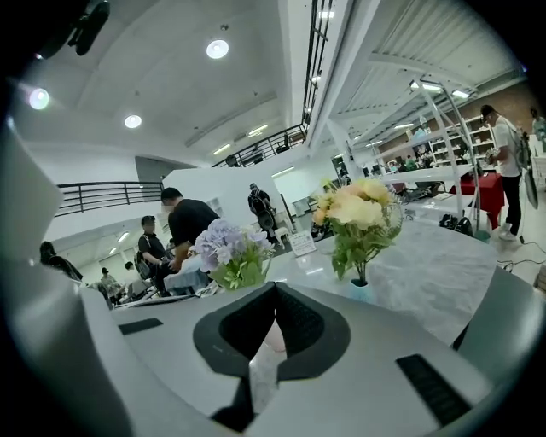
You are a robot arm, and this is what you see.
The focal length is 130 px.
Relative to the surface at (216, 184), how far back does the surface at (286, 174) sit?
=> 1.41m
Estimate, in the real 3D scene, the distance from the surface at (339, 275) to the surface at (286, 174).
=> 5.26m
The surface at (356, 164) and the surface at (304, 202): which of them is farther from the lens?
=> The surface at (304, 202)
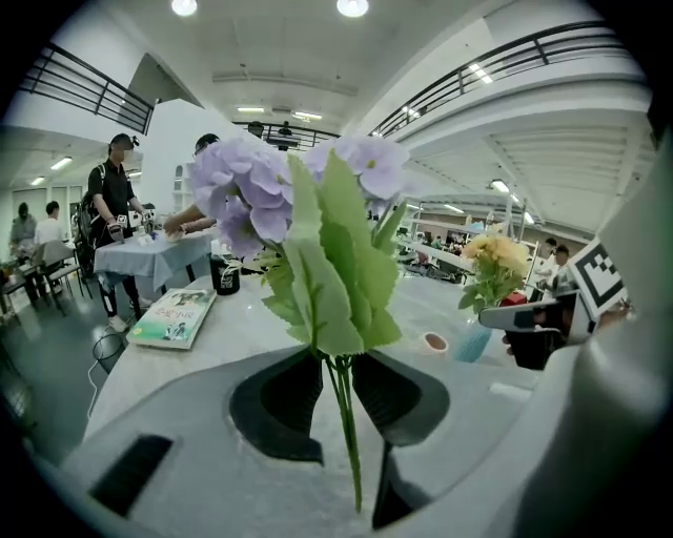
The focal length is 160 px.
Relative to the surface at (401, 281), how far back does the surface at (412, 246) sit?
=> 1.81m
Estimate, in the real 3D scene, the distance from the surface at (460, 355) to the surface at (461, 146).
=> 3.20m
The surface at (461, 146) and the surface at (317, 130): which of them is farther from the lens?
=> The surface at (317, 130)
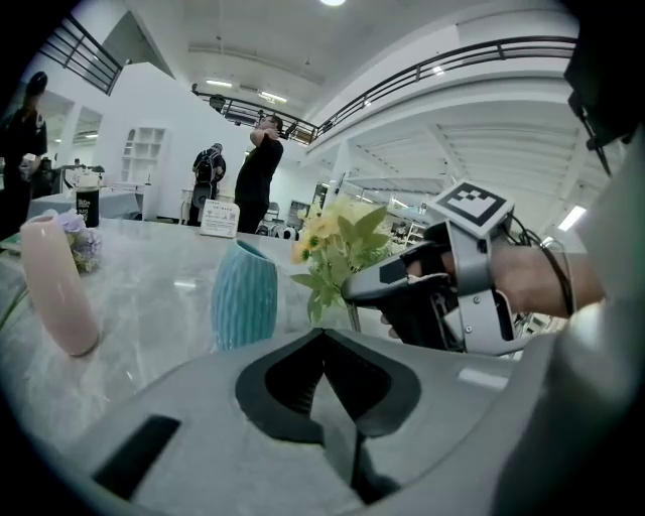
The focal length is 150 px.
Relative to the surface at (276, 349), how far back does the surface at (250, 260) sit?
=> 0.02m
Estimate, in the real 3D scene, the distance from the surface at (287, 290) to the surface at (223, 280).
=> 0.20m
The surface at (360, 142) and the surface at (287, 290): which of them is farther from the lens?
=> The surface at (360, 142)
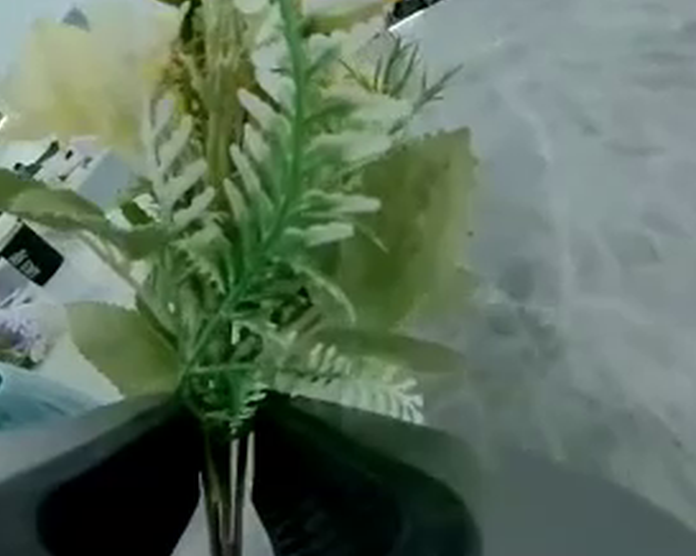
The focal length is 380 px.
Relative to the surface at (518, 422), how far back does the surface at (541, 118) sit?
=> 0.08m
Estimate, in the real 3D scene, the distance from the surface at (526, 72) to the surface at (493, 103).
=> 0.04m
The surface at (493, 103) and the surface at (470, 417): which of them is farther from the lens?
=> The surface at (493, 103)
